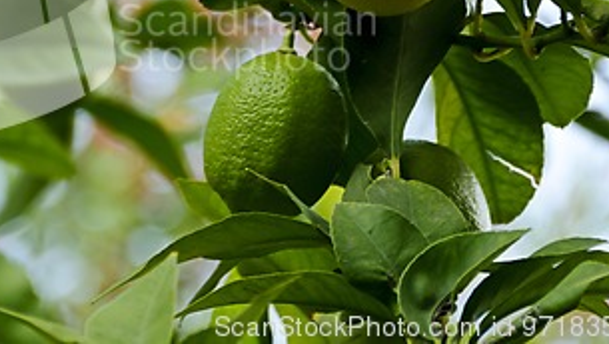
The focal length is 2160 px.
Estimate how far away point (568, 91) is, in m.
0.968
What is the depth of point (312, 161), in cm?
86.1
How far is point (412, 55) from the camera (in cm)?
87.6
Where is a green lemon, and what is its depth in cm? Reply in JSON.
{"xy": [274, 133], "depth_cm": 86.1}
